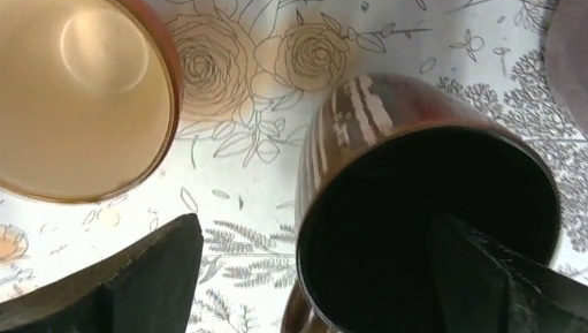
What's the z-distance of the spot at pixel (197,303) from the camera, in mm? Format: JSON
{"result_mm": 235}
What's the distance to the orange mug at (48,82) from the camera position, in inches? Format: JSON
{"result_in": 6.1}
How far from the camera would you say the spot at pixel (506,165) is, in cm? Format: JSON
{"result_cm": 12.3}
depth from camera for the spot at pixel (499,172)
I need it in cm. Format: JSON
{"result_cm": 13.0}
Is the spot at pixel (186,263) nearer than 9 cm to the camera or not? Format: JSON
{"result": false}
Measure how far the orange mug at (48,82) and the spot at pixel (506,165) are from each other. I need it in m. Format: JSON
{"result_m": 0.136}
